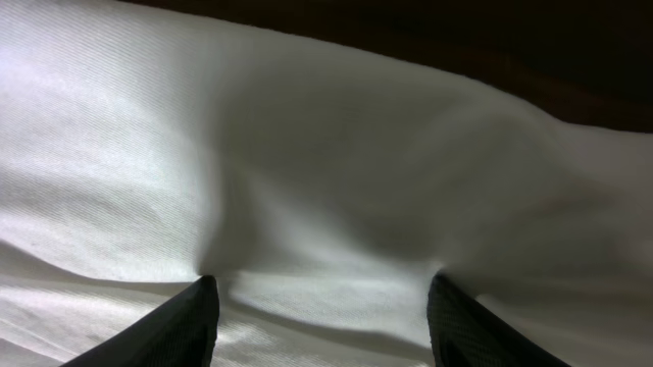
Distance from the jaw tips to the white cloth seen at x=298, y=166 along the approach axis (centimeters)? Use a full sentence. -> Measured along the approach axis, the fingertips are short of the white cloth seen at x=298, y=166 by 0.6 cm.
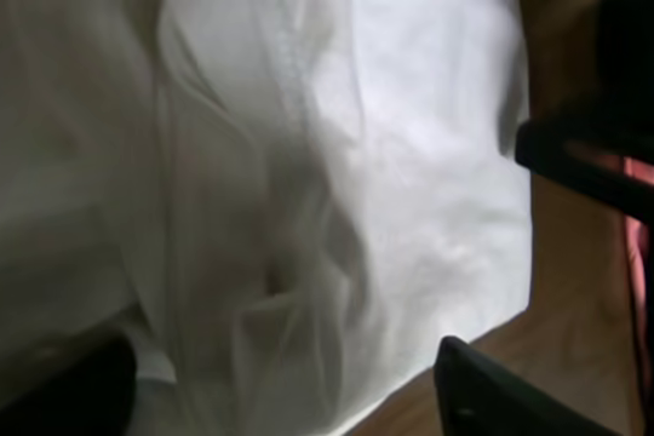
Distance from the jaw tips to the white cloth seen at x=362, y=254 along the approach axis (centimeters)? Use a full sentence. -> Measured along the approach axis, the fingertips are short of the white cloth seen at x=362, y=254 by 3.1 cm.
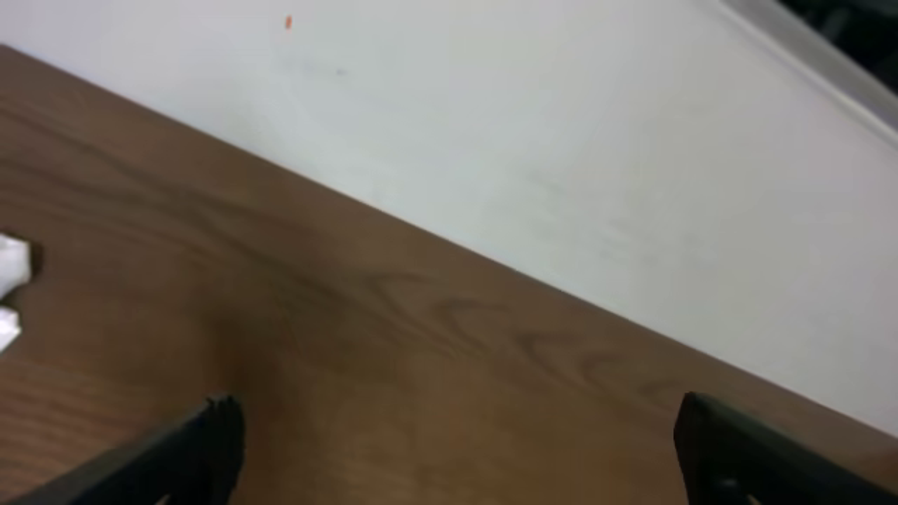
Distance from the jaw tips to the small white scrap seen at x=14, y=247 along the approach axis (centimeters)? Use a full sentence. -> Measured along the approach axis, the fingertips are short of the small white scrap seen at x=14, y=247 by 22.3 cm.
